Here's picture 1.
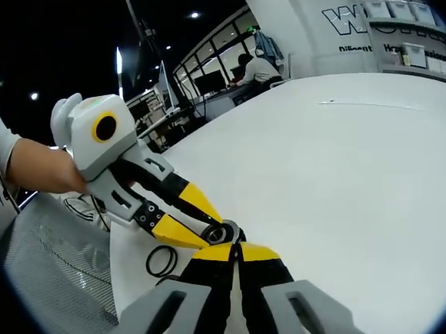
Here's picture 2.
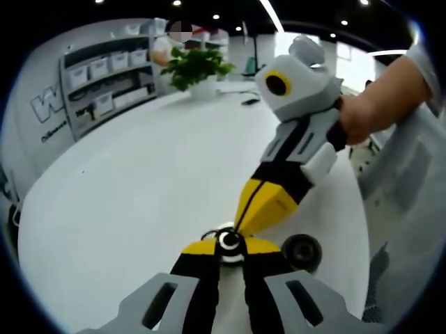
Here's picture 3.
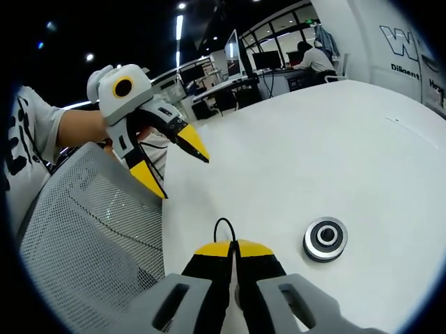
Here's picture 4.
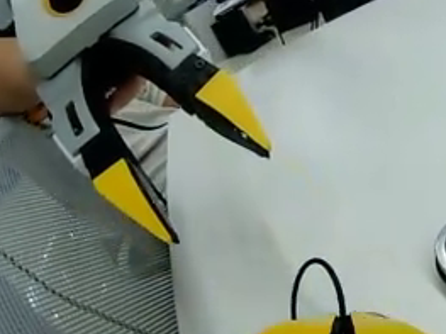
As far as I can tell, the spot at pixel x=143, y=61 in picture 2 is 145.9 cm from the camera.
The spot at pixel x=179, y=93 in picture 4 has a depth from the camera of 18.7 cm.
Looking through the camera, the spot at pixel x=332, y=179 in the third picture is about 16.1 cm away.
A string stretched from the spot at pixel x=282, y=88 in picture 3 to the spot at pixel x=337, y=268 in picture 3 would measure 220.6 cm.
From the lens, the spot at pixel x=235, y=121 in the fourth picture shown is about 17.2 cm away.
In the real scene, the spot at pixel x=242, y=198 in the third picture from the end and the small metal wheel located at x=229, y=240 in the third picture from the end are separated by 4.1 cm, point to point.
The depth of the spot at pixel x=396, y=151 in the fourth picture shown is 23.7 cm.
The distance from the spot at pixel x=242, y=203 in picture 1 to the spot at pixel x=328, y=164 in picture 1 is 11.7 cm.
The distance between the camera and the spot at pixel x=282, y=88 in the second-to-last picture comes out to 176.3 cm.
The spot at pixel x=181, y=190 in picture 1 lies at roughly 14.8 cm from the camera.
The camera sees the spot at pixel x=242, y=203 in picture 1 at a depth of 18.7 cm.
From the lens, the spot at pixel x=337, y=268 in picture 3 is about 8.2 cm away.
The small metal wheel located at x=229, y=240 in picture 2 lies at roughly 12.3 cm from the camera.
